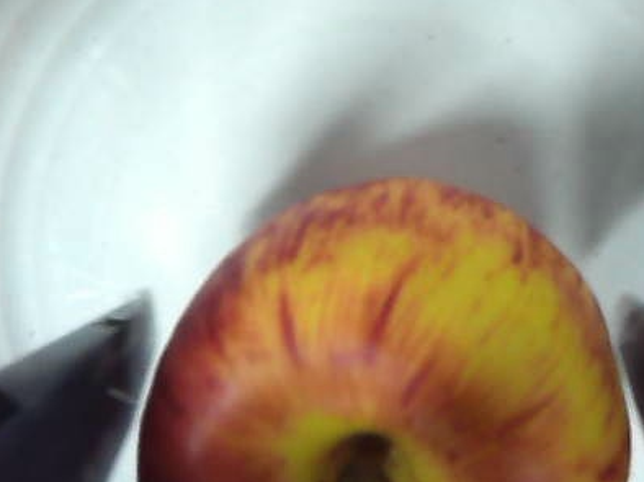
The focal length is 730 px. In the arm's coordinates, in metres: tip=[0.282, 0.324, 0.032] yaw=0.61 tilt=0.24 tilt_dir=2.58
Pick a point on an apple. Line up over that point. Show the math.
Apple: pixel (386, 381)
Going straight down, the gripper lands at: (388, 316)
Error right in the picture ≈ 0.004 m
Error up in the picture ≈ 0.009 m, ignoring height (the point only appears below the landing spot because of the viewpoint)
Picture right, in the arm's axes = (cos(yaw), sin(yaw)) = (cos(0.61), sin(0.61)) = (0.820, 0.573)
Picture up, in the arm's axes = (-sin(yaw), cos(yaw)) = (-0.573, 0.820)
Move = error right × picture right + error up × picture up = 0.004 × (0.820, 0.573) + 0.009 × (-0.573, 0.820) = (-0.002, 0.010) m
New position = tip + move = (0.282, 0.324) + (-0.002, 0.010) = (0.280, 0.334) m
Length of the move = √((-0.002)² + 0.010²) = 0.010 m
Already lined up (within 0.02 m)? 0.010 < 0.02, so yes
